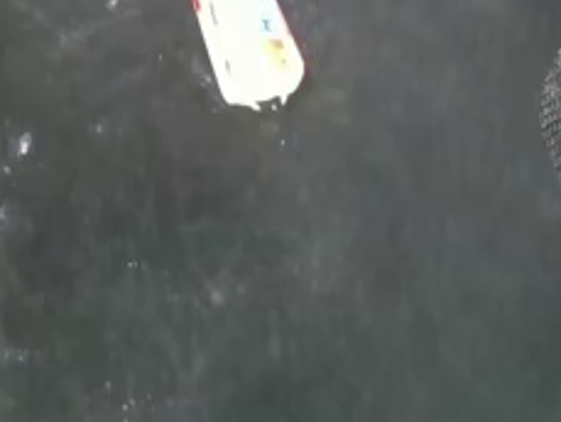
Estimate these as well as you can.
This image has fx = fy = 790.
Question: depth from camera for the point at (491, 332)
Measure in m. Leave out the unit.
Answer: 0.30

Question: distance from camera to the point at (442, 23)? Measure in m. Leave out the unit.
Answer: 0.34

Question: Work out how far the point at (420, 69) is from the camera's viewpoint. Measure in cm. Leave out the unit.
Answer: 33

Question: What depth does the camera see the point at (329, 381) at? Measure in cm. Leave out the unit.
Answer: 28

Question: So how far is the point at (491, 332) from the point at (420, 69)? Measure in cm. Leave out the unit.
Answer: 11

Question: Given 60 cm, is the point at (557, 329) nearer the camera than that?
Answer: Yes

